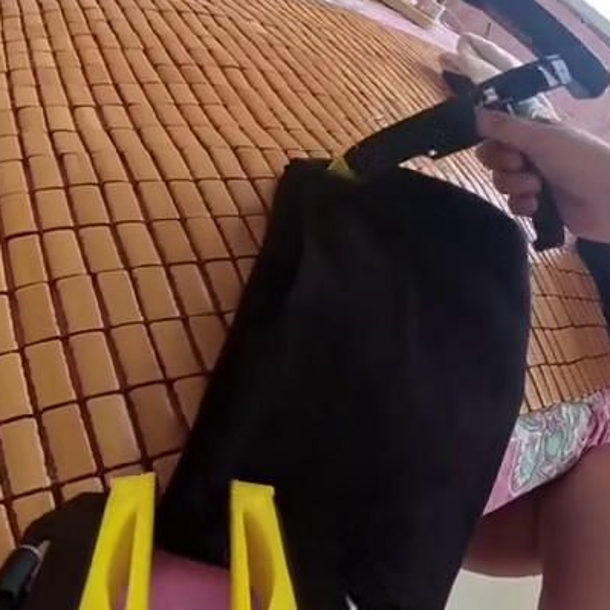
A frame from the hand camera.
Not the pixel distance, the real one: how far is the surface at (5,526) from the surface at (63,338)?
About 4.6 inches.

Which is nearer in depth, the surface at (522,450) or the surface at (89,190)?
The surface at (89,190).

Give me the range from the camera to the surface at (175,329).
About 10.7 inches.

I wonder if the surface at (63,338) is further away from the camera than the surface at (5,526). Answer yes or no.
Yes.

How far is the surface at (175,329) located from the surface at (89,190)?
About 5.4 inches.

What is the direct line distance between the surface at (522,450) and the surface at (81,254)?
About 16.3 inches.

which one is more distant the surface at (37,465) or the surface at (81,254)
The surface at (81,254).

